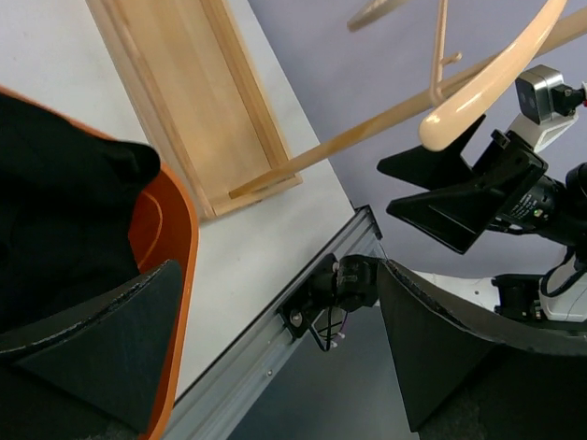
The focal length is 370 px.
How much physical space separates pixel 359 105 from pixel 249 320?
20.77 inches

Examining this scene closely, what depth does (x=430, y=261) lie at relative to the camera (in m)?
0.891

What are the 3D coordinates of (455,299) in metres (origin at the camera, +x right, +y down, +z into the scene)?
(0.044, 0.022, 0.100)

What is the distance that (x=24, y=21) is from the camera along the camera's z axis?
0.451 meters

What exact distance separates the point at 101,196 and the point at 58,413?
8.62 inches

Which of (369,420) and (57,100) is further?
(369,420)

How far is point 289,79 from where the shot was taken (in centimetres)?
88.4

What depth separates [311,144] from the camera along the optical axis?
840 millimetres

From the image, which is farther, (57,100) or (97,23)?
(97,23)

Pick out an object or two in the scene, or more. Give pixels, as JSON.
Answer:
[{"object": "hanger", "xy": [491, 77]}]

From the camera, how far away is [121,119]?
1.681ft

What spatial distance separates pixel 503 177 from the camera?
0.295m

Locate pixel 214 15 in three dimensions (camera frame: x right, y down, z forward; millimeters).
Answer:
(-145, -376, 675)

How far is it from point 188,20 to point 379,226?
0.619m

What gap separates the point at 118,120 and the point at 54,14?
15.2cm

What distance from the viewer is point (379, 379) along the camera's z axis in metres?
0.798

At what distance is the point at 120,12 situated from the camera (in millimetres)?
497

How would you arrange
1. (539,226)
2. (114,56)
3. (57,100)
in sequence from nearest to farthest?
1. (539,226)
2. (57,100)
3. (114,56)
